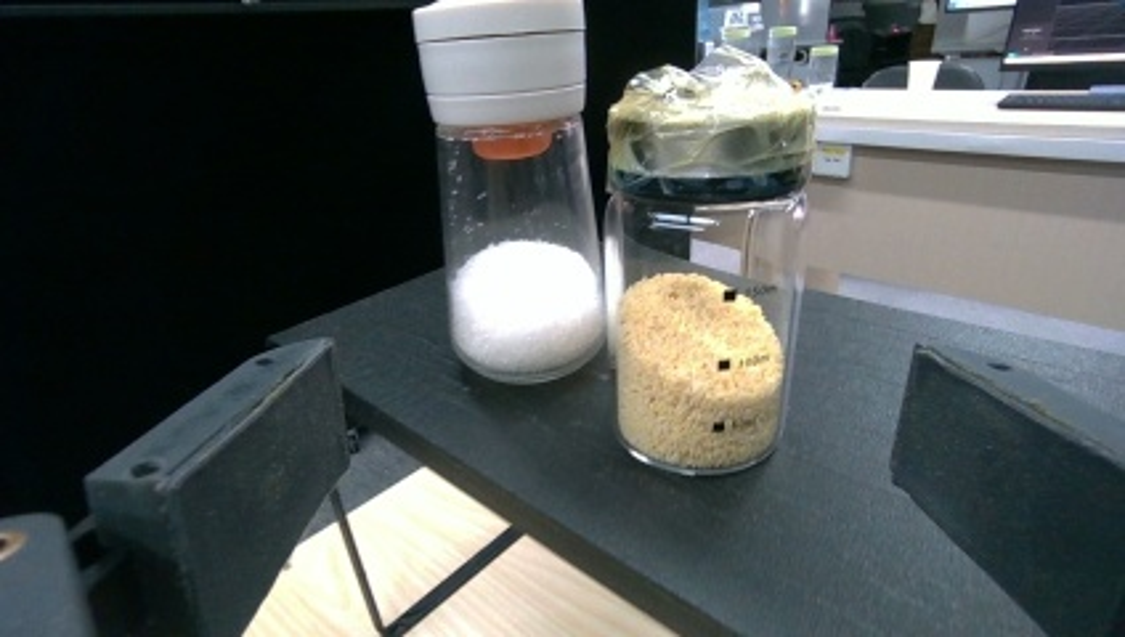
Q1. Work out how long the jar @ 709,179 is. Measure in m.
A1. Around 0.121 metres, longest side.

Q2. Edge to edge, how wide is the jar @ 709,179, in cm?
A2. 5.3 centimetres wide.

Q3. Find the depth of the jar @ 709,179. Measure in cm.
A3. That's 14.1 centimetres.

